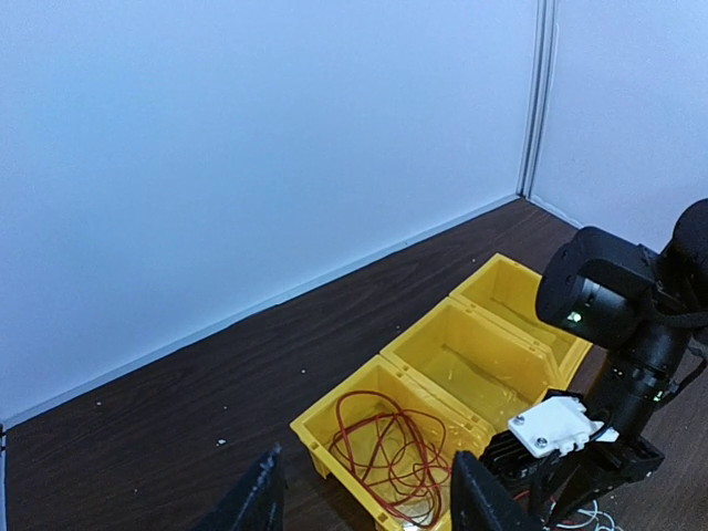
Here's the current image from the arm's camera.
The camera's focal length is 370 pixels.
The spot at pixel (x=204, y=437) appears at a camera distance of 39.1 cm.
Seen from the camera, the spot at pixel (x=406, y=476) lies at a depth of 34.5 cm.
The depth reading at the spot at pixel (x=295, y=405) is 42.6 cm.
